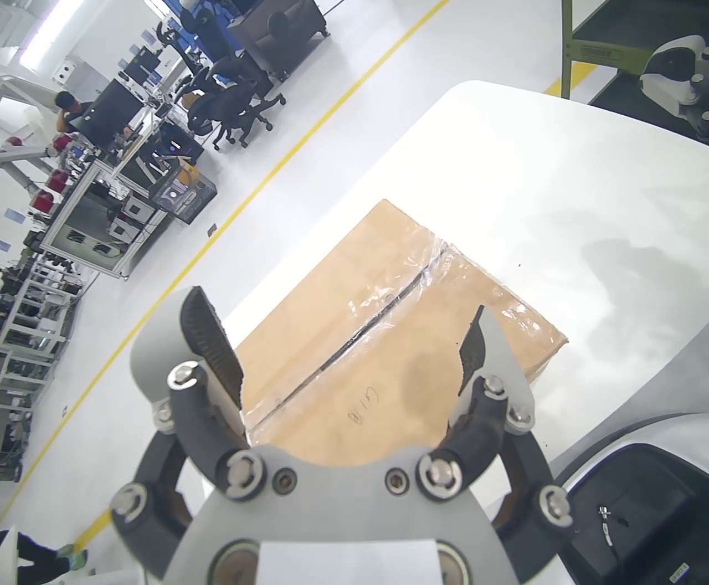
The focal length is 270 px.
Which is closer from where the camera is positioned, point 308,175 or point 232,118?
point 308,175

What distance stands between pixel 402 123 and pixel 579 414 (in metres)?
1.682

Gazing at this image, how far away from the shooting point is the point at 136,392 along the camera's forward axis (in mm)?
1872

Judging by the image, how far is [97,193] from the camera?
2.534 meters

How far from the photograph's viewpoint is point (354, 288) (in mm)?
277

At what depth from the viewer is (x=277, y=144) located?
218.5 cm

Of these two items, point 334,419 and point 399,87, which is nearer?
point 334,419

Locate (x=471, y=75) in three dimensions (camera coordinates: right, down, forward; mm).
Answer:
(697, -1211, 1389)

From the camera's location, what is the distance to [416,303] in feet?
0.788

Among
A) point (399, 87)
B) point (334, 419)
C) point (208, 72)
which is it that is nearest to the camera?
point (334, 419)

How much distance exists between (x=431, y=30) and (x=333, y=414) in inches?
100.22

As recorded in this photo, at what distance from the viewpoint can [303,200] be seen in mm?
1715

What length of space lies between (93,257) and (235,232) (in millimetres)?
2016

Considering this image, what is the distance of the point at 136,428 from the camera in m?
1.716

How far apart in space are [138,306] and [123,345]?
1.202 ft

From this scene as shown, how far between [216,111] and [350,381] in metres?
3.131

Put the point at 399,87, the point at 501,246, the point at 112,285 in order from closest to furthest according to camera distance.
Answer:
the point at 501,246 → the point at 399,87 → the point at 112,285

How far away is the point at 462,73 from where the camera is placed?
1429 mm

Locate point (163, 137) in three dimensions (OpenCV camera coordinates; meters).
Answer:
(-1.962, -1.701, 2.742)

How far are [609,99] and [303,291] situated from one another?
130.9 cm

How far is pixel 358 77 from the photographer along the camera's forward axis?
195.5cm

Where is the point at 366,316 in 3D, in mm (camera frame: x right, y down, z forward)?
(21, 20, 256)

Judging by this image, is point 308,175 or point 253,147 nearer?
point 308,175
